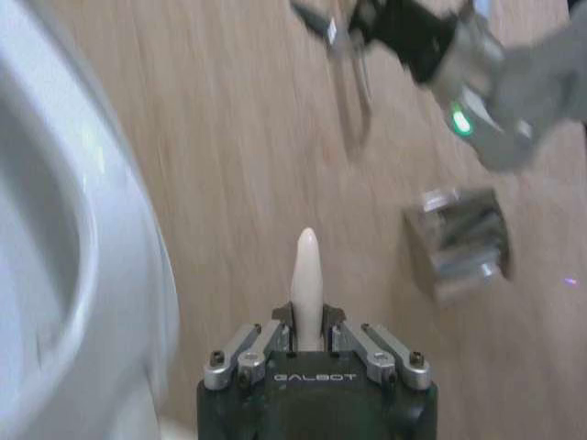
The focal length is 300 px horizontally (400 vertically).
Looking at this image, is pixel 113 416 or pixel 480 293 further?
pixel 480 293

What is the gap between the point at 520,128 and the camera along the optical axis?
33.4 cm

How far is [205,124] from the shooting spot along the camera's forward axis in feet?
2.036

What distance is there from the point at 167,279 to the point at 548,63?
1.460ft

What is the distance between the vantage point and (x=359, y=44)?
1.186 ft

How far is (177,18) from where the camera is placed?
614 millimetres

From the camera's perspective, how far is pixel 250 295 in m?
0.631

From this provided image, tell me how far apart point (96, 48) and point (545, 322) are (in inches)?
40.45

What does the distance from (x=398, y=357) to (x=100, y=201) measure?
256 mm

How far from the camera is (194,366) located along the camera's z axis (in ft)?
2.103

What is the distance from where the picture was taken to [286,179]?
0.617 m

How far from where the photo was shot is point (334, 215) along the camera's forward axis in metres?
0.615

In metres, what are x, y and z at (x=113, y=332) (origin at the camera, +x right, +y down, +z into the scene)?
(-0.149, 0.066, 0.241)

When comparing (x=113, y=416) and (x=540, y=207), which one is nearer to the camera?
(x=113, y=416)

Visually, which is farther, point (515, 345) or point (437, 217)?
point (515, 345)

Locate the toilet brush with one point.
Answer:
(306,285)

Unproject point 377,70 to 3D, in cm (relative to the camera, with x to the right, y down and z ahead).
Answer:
(16.1, -23.0, 59.3)

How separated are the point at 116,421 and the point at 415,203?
55.1cm
